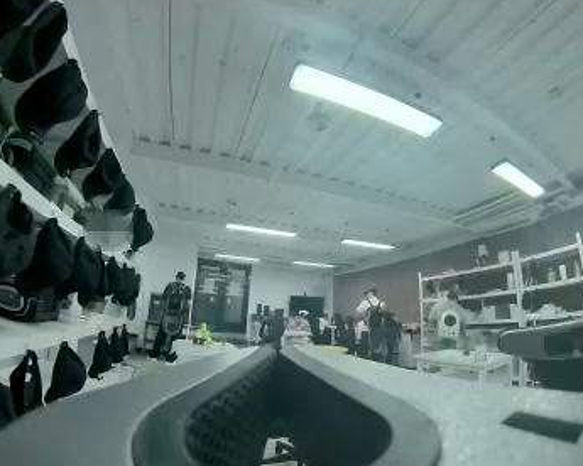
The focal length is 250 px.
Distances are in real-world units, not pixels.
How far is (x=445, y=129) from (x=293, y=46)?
5.461 feet

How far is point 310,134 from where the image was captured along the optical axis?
8.019 feet

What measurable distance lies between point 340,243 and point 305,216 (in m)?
1.056

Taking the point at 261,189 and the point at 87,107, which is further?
the point at 261,189

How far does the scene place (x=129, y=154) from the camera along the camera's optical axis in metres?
2.486

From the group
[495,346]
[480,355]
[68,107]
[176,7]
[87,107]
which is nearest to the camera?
[68,107]

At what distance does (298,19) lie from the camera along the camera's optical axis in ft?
3.826

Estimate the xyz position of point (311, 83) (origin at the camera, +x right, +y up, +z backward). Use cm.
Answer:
(13.5, 91.3, -142.1)

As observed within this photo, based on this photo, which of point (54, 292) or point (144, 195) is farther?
point (144, 195)

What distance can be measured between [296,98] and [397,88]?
828mm

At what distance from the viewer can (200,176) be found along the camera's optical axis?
10.541 feet

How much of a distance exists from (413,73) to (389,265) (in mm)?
4211

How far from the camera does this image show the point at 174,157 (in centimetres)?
261.2

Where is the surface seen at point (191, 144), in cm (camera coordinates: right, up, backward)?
(-110.3, 99.2, -261.3)

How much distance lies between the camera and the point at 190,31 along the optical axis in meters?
1.352

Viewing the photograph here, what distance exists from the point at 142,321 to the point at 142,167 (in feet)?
9.800

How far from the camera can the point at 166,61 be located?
1.565 meters

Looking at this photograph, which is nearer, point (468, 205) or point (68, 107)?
point (68, 107)

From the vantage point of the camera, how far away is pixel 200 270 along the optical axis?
15.119 feet

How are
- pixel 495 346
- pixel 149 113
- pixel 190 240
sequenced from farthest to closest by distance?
pixel 190 240 → pixel 495 346 → pixel 149 113

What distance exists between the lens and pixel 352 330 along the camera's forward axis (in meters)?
4.827

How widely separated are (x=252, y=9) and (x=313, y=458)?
1671mm

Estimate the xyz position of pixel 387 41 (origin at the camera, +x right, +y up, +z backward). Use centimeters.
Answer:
(62.6, 119.4, -132.9)
